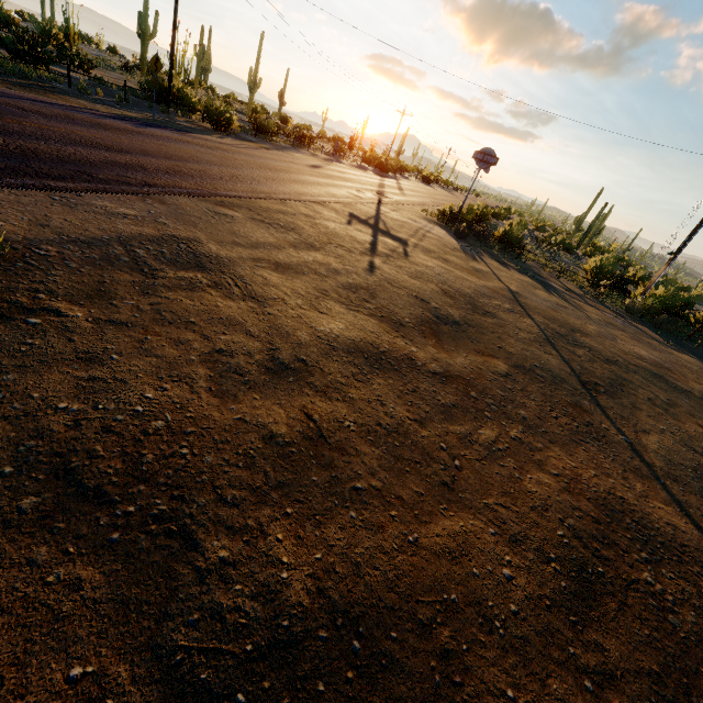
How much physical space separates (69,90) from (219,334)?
18.2 meters

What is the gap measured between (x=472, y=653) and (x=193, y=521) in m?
2.24

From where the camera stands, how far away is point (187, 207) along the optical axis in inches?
305

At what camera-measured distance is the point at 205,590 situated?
7.22 feet

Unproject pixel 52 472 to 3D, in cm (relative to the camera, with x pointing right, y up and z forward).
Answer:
(-206, -83, 242)

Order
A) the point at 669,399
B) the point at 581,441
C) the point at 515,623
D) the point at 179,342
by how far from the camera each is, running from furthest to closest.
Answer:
the point at 669,399, the point at 581,441, the point at 179,342, the point at 515,623

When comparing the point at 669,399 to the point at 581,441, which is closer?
the point at 581,441

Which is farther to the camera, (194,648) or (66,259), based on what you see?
(66,259)

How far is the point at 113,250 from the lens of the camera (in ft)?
16.5

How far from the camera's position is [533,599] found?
10.2ft

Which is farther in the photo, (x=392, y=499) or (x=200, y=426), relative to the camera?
(x=392, y=499)

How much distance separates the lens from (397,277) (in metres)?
9.12

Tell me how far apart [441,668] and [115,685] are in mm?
1969

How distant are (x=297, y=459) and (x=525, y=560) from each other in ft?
7.94

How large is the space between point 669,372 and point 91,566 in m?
15.1

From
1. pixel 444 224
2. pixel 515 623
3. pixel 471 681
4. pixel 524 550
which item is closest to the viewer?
pixel 471 681

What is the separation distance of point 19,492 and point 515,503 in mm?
4467

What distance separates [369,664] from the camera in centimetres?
226

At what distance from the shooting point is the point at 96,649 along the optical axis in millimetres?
1839

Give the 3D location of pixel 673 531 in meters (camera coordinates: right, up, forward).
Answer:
(4.29, -2.39, 4.68)

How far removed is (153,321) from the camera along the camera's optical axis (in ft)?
13.5

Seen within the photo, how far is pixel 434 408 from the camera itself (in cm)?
501

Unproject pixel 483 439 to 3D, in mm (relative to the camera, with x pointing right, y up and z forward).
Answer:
(1817, -1214, 4824)
